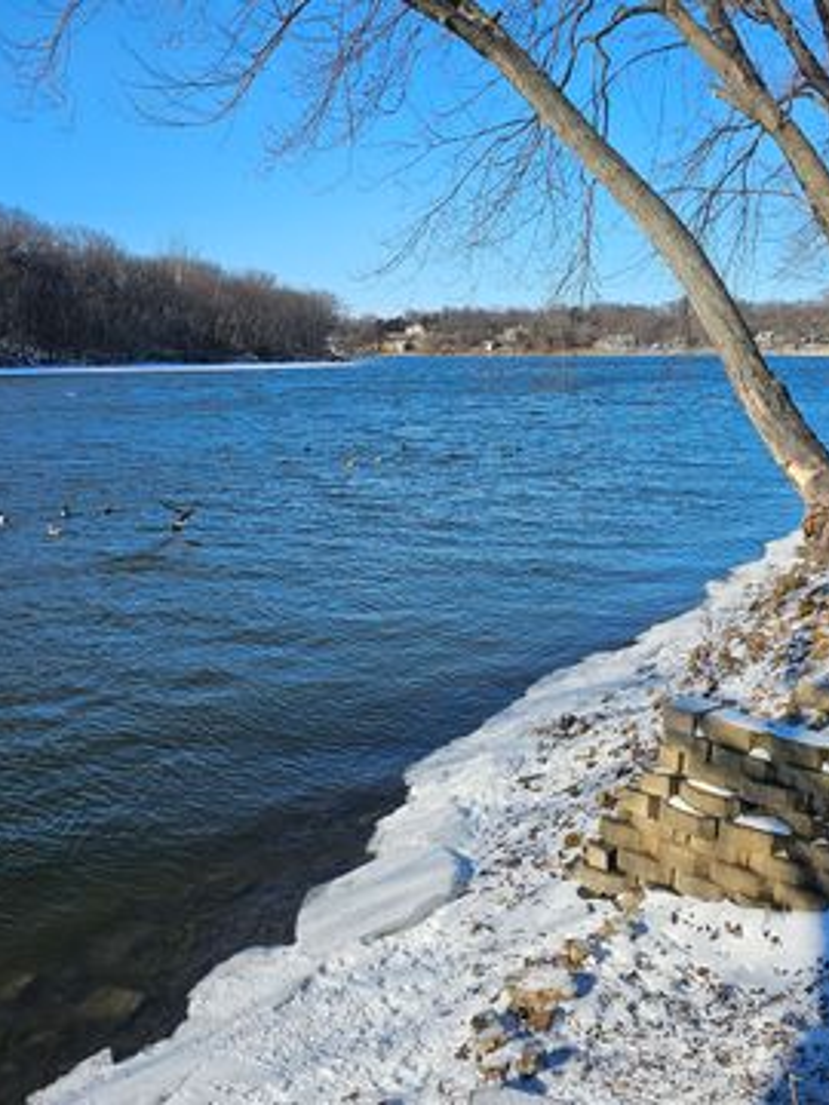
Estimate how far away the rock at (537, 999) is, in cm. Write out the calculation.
Endpoints: (505, 990), (578, 990)
Actual size ≈ 29.1 cm
Apparent size = 578 - 505 = 73 px
Focal length ≈ 1040 px
Depth = focal length * actual size / apparent size = 1040 * 29.1 / 73 = 414.6 cm
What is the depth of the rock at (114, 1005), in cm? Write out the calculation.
Endpoints: (77, 1004), (142, 1004)
Actual size ≈ 33.0 cm
Apparent size = 142 - 77 = 65 px
Depth = focal length * actual size / apparent size = 1040 * 33.0 / 65 = 528.0 cm
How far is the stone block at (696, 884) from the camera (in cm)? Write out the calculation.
Endpoints: (674, 881), (724, 895)
Actual size ≈ 23.9 cm
Apparent size = sqrt((724 - 674)^2 + (895 - 881)^2) = 52 px
Depth = focal length * actual size / apparent size = 1040 * 23.9 / 52 = 478.0 cm
